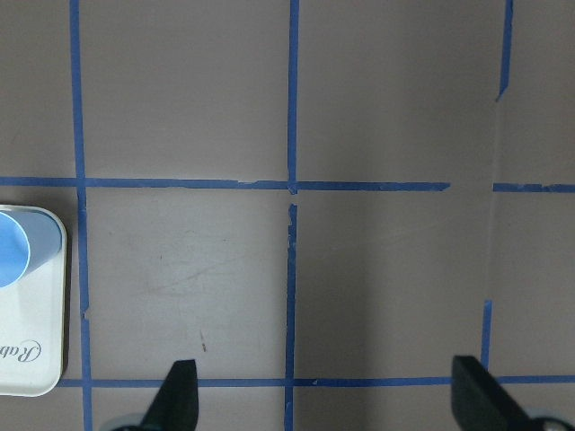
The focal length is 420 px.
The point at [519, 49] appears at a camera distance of 48 centimeters.
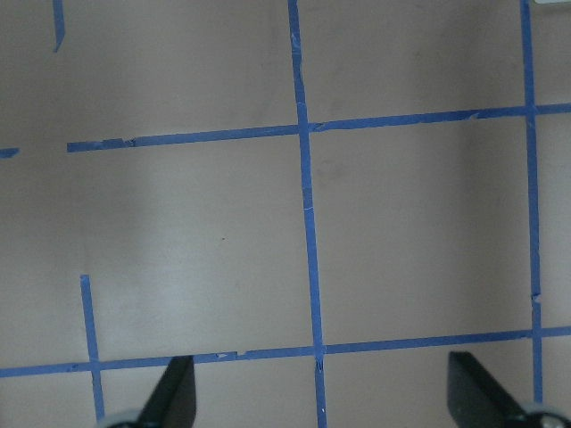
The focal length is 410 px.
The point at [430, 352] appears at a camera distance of 45 centimeters.
